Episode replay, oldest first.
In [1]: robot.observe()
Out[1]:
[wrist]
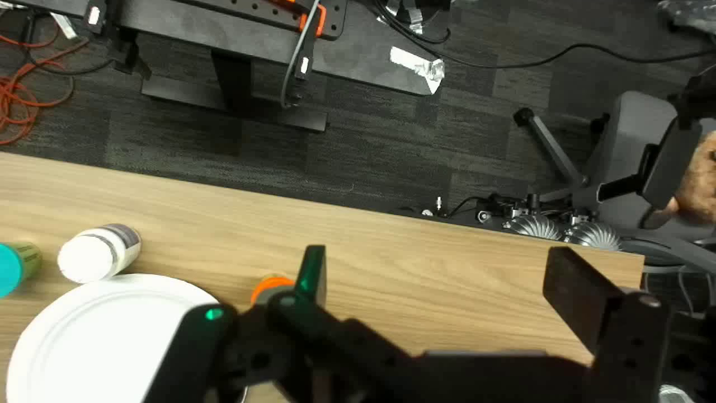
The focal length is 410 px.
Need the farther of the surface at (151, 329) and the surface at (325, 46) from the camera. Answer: My answer is the surface at (325, 46).
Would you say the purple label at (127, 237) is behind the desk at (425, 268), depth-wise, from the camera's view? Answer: No
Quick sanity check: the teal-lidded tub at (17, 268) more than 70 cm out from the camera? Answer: No
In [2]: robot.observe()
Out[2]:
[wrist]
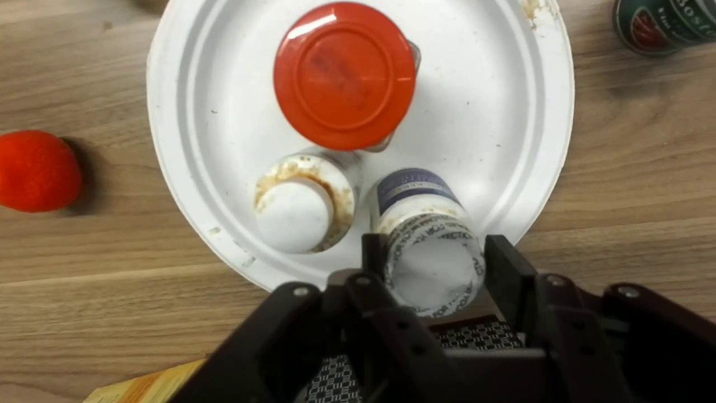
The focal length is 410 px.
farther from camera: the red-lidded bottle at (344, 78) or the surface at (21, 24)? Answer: The surface at (21, 24), I'd say.
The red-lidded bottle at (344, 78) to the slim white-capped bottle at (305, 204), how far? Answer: 4.6 cm or so.
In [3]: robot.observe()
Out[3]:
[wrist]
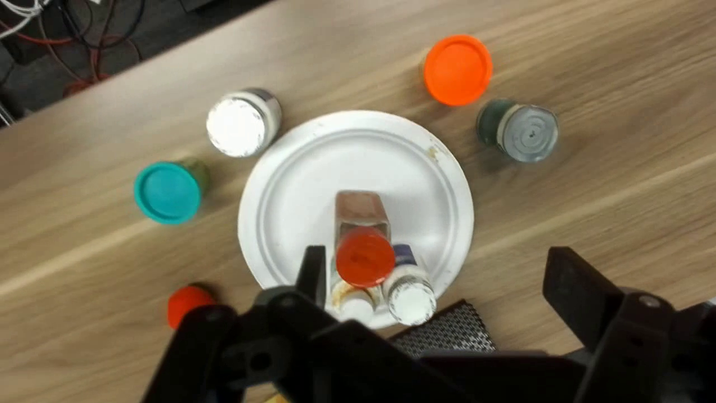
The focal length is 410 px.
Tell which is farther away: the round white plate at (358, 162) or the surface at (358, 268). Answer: The round white plate at (358, 162) is more distant.
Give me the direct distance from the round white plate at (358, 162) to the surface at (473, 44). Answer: About 13.9 cm.
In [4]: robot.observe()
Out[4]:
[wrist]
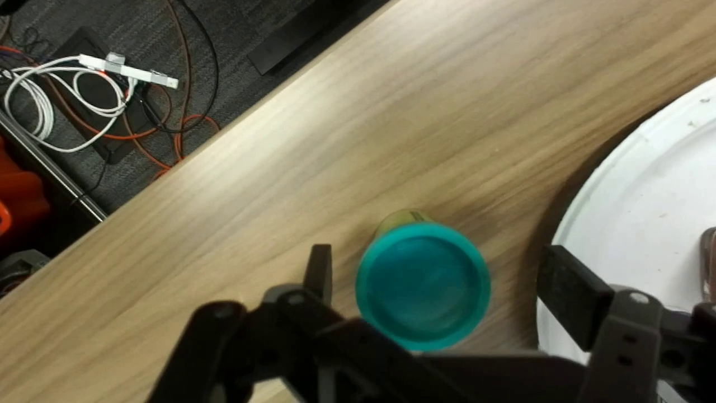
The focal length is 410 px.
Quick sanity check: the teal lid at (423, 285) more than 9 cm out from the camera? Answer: Yes
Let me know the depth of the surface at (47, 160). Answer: Its depth is about 123.3 cm.
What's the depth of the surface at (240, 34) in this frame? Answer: It's roughly 119.9 cm from the lens.
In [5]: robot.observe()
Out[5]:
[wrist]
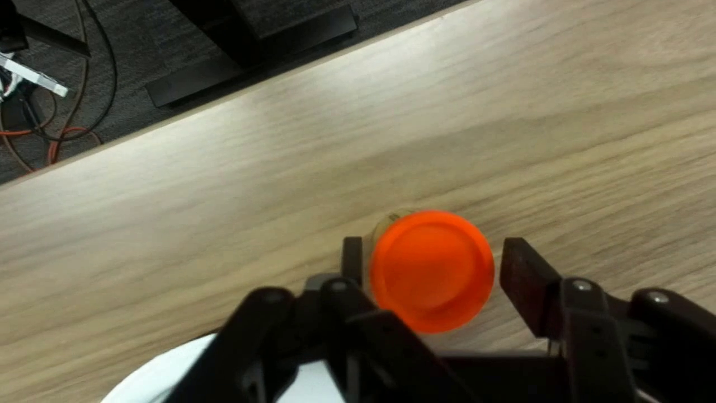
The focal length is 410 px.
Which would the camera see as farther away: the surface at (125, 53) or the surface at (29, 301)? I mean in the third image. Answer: Farther: the surface at (125, 53)
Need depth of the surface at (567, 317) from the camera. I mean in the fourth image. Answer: Close to 13.7 cm.
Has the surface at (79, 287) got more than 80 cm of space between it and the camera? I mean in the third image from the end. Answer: No
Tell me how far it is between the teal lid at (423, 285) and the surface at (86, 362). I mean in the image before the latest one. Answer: Approximately 19.8 cm.
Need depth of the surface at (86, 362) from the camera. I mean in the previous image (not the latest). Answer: About 22.9 cm.
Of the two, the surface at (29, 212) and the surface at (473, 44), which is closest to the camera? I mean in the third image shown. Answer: The surface at (473, 44) is closest.
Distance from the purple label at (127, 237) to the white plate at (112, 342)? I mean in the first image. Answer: They're about 12.4 cm apart.
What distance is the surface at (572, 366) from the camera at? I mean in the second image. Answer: Looks like 8.2 cm.
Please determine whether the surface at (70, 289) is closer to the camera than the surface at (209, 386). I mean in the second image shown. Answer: No
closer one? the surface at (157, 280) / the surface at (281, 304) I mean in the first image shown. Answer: Closer: the surface at (281, 304)
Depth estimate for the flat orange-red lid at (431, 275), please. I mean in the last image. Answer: The camera is 16.9 cm from the flat orange-red lid at (431, 275).
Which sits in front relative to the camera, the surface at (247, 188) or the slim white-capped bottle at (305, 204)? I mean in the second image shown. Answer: Should be the slim white-capped bottle at (305, 204).
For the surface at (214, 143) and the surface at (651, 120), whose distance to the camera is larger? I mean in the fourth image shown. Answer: The surface at (214, 143), I'd say.
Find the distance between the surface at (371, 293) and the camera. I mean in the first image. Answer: Somewhere near 49.2 cm.
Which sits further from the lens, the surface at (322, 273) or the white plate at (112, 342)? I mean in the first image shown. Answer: The white plate at (112, 342), by depth.
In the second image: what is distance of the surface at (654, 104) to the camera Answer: Approximately 21.9 cm.
